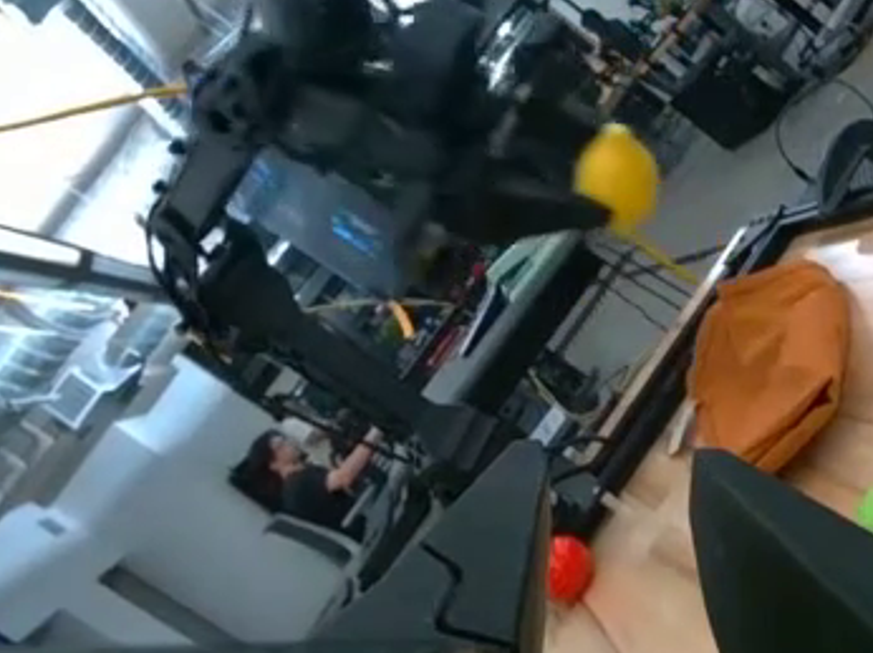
How wide is the yellow toy lemon seen at [616, 170] where the fingers would close on it?
Options: 9 cm | 5 cm | 17 cm
Answer:
5 cm
